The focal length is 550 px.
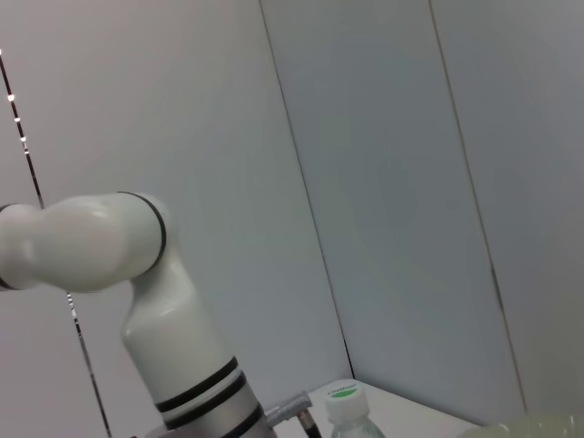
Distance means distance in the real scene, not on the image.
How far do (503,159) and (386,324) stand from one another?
13.95 inches

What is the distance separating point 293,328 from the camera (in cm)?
92.1

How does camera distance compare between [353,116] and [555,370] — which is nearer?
[555,370]

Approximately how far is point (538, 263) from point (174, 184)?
0.530 m

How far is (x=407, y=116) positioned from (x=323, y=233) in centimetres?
31.4

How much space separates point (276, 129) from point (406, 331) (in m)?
0.387

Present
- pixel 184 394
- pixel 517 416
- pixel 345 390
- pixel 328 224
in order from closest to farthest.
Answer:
pixel 184 394, pixel 345 390, pixel 517 416, pixel 328 224

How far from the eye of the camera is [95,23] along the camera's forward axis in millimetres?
809

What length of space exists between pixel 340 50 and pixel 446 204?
26.1cm

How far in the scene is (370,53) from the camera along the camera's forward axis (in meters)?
0.689

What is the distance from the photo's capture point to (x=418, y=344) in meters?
0.760

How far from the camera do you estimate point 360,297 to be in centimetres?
86.6

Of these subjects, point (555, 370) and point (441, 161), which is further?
point (441, 161)

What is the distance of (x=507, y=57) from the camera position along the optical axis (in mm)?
512

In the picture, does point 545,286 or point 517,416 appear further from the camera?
point 517,416

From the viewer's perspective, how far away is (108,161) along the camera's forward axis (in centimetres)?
80.9

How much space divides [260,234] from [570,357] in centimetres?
49.9

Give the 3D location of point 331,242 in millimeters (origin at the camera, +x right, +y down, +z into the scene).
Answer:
(55, 36, 904)

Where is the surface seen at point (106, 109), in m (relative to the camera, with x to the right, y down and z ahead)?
(-0.279, -0.162, 0.810)

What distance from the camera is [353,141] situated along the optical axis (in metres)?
0.771

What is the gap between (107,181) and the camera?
80.7 cm

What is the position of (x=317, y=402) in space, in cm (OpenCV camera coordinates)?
(3.0, 28.9, 87.8)

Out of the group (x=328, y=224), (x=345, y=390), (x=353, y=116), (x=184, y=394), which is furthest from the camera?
(x=328, y=224)
